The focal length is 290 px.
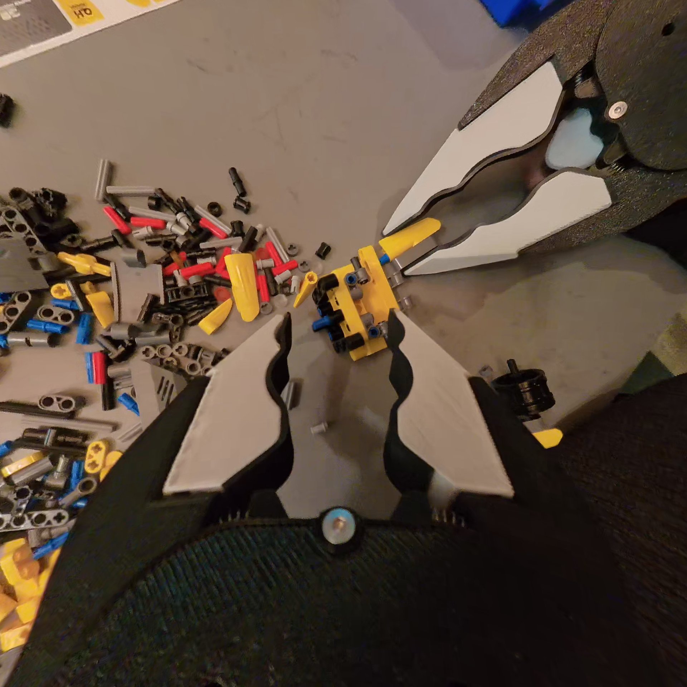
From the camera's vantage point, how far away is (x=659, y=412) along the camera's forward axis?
0.179 meters

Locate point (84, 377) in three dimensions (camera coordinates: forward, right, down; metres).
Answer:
(0.150, -0.134, 0.018)

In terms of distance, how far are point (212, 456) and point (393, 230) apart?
0.162m

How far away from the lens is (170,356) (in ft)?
0.518

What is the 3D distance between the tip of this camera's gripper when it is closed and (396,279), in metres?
0.049

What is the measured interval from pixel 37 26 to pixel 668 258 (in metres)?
0.464

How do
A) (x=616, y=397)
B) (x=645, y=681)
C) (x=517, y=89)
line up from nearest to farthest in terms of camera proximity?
(x=645, y=681) → (x=517, y=89) → (x=616, y=397)

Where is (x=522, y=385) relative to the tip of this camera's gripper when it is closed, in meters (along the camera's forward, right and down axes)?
(0.022, 0.109, 0.040)

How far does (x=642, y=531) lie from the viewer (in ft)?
0.461

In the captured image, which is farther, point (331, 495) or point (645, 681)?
point (331, 495)

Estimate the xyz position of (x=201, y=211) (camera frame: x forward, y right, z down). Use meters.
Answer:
(0.165, -0.081, -0.076)

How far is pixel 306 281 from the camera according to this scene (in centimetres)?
17.2

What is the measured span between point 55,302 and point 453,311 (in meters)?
0.227

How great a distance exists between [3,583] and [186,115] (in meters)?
0.259

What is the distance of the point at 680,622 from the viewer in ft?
0.385

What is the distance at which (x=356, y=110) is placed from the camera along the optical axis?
196mm

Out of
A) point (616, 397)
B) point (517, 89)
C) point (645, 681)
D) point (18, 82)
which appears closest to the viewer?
point (645, 681)

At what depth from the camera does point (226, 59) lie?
179 millimetres

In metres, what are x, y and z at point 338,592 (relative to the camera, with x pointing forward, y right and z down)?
(0.044, -0.001, 0.038)

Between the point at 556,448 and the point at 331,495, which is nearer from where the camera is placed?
the point at 331,495

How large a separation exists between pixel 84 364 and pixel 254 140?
6.34 inches

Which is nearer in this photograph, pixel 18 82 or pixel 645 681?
pixel 645 681

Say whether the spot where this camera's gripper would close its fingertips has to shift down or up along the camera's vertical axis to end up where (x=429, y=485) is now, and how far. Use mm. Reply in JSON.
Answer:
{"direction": "down", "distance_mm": 47}

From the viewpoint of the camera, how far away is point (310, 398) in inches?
6.86

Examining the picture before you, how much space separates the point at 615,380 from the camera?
22.4cm

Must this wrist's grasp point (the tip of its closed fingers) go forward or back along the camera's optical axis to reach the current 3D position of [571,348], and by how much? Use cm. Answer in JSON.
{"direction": "forward", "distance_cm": 6.5}

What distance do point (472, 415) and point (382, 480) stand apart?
12.0cm
